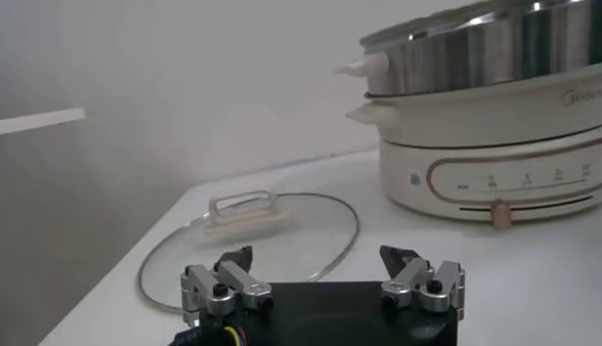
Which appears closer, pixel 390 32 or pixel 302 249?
pixel 390 32

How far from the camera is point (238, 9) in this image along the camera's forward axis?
67.8cm

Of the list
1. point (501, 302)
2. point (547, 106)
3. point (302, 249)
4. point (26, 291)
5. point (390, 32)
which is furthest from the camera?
point (26, 291)

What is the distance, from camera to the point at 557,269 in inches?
10.50

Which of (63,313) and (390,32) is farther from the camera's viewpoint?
(63,313)

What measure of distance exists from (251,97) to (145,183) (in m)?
0.338

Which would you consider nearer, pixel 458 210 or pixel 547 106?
pixel 547 106

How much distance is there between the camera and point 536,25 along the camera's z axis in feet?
0.886

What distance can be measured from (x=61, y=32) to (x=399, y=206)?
2.561 ft

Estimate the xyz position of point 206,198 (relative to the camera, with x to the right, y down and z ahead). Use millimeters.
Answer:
(-194, 51, 661)

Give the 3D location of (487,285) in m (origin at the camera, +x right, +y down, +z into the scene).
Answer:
(0.155, 0.093, 0.265)

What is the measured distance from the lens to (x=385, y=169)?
0.442 m

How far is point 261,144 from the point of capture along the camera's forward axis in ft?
2.491

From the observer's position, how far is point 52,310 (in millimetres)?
898

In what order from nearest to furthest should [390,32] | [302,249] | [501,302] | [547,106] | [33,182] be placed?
[501,302]
[547,106]
[390,32]
[302,249]
[33,182]

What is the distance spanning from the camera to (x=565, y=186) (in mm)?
309

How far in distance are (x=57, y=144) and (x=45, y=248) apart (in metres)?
0.292

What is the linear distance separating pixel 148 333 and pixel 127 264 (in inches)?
6.89

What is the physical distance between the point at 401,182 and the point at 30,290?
40.96 inches

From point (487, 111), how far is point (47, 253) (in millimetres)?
1043

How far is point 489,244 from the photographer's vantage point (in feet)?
1.047

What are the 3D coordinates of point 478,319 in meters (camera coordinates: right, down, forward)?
(0.131, 0.108, 0.235)

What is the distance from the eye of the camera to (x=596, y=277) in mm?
251
